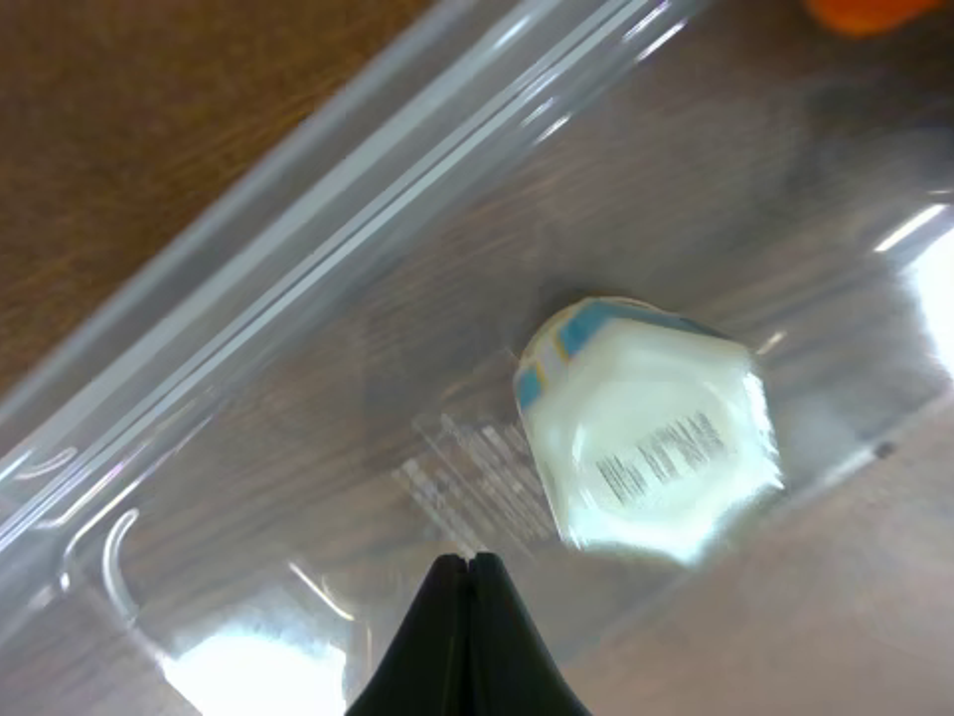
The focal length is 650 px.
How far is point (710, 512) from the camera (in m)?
0.104
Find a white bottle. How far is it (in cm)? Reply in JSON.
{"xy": [638, 384], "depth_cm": 10.2}
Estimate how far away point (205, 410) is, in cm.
15.9
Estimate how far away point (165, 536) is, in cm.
16.6
